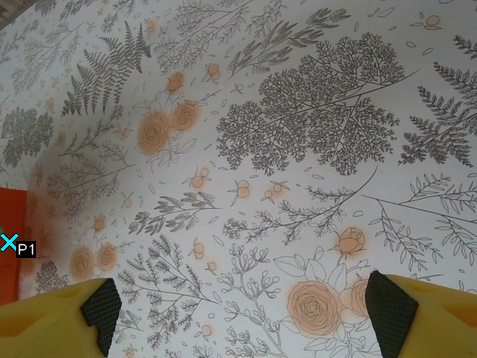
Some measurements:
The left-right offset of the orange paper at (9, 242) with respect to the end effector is 29.7 cm left.
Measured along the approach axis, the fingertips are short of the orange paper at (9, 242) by 23.3 cm.
